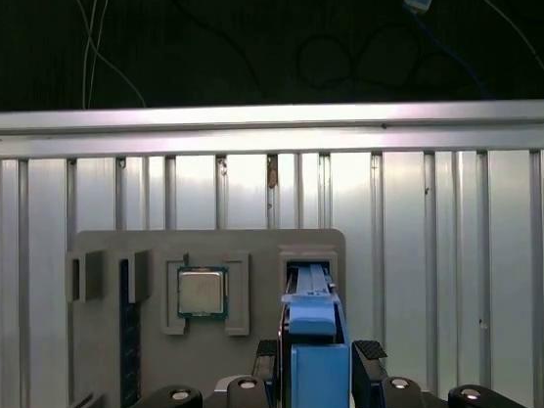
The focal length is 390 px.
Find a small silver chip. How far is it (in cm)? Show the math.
Location: (202, 287)
Endpoints: (178, 292), (224, 292)
Size in pixels = 224 - 178 = 46 px
Real size: about 3.4 cm
Depth = focal length * real size / size in pixels = 390 * 3.4 / 46 = 28.8 cm
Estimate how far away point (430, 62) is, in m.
1.10
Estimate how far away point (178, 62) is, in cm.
113.7
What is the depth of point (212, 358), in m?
0.29
